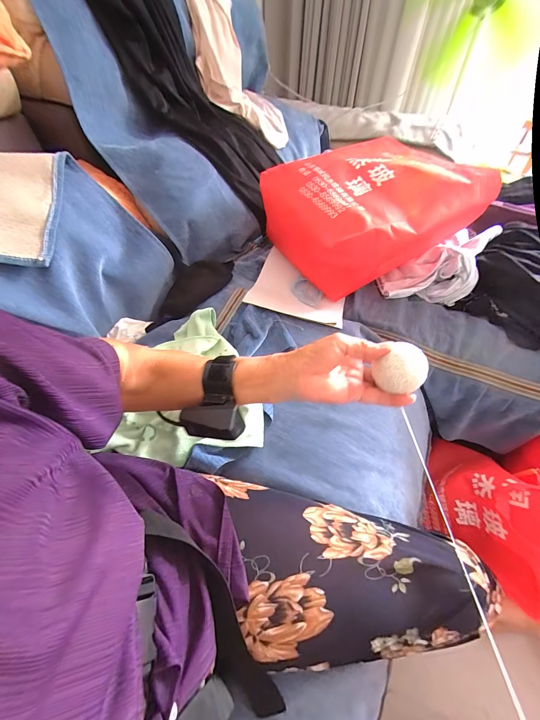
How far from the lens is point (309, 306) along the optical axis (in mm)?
601

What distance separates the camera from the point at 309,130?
958mm

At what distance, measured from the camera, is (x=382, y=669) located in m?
0.354

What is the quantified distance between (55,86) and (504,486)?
3.563ft

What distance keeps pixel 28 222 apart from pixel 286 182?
469 millimetres

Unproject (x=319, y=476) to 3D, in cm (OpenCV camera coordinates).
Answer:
(7.0, 16.6, 41.8)

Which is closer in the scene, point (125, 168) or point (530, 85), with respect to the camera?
point (125, 168)

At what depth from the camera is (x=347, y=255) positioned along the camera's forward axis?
52.1cm

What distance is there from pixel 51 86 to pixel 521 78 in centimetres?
179.1

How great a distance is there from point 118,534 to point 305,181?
63.9 cm

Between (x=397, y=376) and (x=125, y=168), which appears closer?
(x=397, y=376)

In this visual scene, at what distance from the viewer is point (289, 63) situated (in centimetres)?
164.7

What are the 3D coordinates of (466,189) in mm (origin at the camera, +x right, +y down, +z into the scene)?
(361, -313, 543)

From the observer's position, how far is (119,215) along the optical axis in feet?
1.876

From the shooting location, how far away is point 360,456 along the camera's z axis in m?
0.446

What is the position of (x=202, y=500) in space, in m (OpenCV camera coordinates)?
(-0.077, 0.160, 0.337)

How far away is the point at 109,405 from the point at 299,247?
48.4 centimetres

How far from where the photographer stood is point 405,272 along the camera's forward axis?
0.646m

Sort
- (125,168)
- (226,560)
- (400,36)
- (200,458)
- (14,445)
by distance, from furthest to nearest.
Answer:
1. (400,36)
2. (125,168)
3. (200,458)
4. (226,560)
5. (14,445)

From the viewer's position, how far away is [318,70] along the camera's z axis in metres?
1.493

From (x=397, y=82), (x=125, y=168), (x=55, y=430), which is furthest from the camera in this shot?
(x=397, y=82)

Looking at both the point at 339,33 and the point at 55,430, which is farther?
the point at 339,33

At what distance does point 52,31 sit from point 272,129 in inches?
20.80
